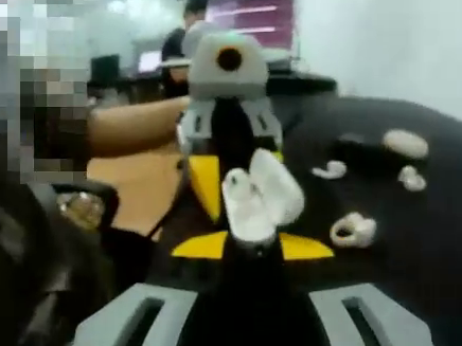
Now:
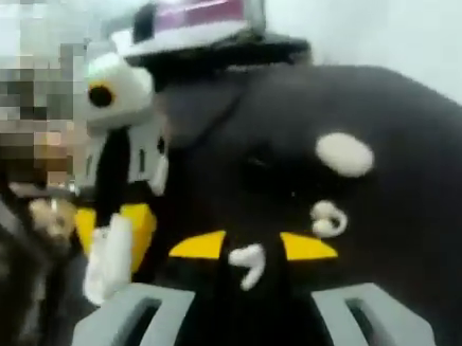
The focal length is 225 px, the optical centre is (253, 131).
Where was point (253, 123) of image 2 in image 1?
[320, 127]
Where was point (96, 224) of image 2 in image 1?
[227, 169]
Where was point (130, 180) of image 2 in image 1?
[256, 134]
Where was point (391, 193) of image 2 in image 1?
[444, 171]
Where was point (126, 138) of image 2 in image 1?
[239, 106]
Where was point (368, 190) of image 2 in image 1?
[428, 169]
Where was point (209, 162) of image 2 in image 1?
[296, 148]
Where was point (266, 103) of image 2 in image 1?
[323, 116]
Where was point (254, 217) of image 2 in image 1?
[356, 181]
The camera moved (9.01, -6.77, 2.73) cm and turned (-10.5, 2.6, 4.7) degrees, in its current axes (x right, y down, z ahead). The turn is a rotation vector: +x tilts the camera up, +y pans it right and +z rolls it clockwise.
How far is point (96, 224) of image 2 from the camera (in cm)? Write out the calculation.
In image 1: (227, 169)
Lens distortion: too large to triangulate
Depth ≈ 12.3 cm
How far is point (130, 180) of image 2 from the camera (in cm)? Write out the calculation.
In image 1: (256, 134)
Lens distortion: too large to triangulate
Depth ≈ 15.3 cm
